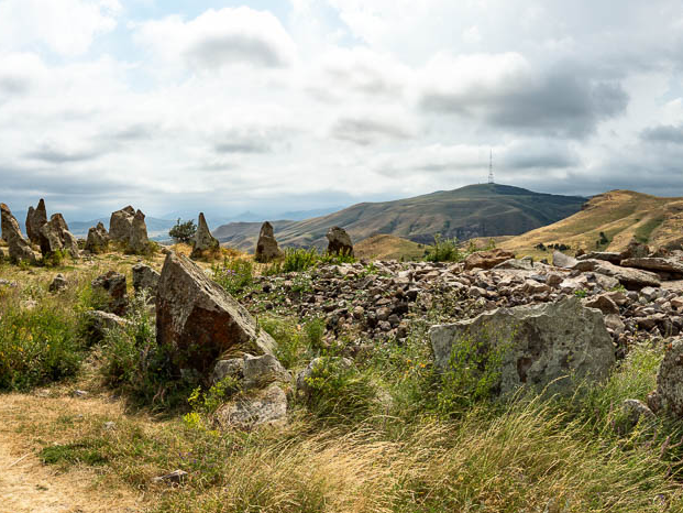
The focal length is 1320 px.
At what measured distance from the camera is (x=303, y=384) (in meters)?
9.55

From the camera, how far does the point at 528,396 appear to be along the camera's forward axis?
9.52 m

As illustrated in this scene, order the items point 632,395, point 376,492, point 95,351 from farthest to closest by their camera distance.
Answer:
point 95,351 → point 632,395 → point 376,492

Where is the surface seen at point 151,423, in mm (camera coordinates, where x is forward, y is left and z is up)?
(9881, 1370, -1197)

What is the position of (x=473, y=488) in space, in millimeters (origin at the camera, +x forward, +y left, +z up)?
(7359, -502, -1136)

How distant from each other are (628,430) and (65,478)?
131 inches

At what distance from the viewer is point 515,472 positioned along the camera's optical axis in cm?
760

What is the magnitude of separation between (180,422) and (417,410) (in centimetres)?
151

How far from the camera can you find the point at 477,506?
23.7 feet

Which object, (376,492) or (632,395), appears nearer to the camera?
(376,492)

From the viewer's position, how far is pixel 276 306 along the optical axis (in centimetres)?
1802

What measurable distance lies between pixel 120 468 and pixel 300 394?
65.8 inches

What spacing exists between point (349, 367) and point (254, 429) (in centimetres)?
123

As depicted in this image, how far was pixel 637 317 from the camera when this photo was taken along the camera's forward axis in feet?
52.8

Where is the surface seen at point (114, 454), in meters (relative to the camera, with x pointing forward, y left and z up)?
(8.48, 1.40, -1.23)

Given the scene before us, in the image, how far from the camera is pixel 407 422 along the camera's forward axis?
9051 mm

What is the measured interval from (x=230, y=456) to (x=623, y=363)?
449 cm

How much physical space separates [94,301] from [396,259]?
589cm

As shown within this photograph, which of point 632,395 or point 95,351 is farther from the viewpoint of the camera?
point 95,351

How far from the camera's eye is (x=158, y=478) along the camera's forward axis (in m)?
7.95

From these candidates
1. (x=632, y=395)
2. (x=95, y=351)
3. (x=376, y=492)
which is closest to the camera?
(x=376, y=492)

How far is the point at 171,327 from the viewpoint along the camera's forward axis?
1108 cm
